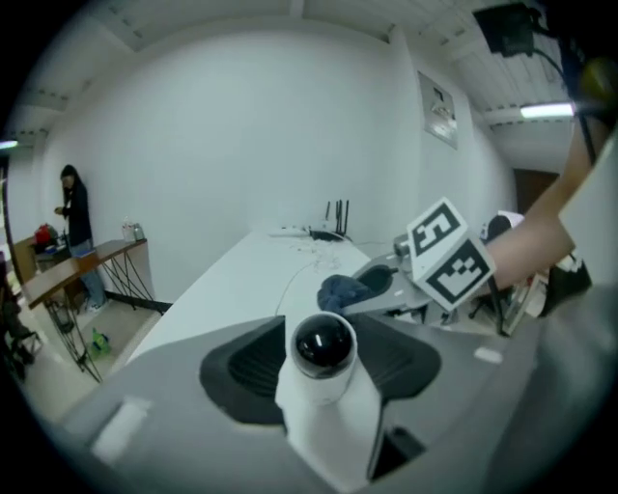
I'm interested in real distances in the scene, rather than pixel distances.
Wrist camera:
distance from the point at (x=328, y=291) to the point at (x=178, y=243) = 1.193 metres
camera range to the cloth @ (x=343, y=290) = 0.201 metres
nearer item, the point at (x=441, y=235) vs the point at (x=311, y=135) = the point at (x=441, y=235)
Euclidean the point at (x=319, y=208)–the cloth @ (x=343, y=290) = 0.820 metres
depth at the point at (x=328, y=291) = 0.210 metres
sensor-to-point at (x=278, y=280) distance = 0.394 metres
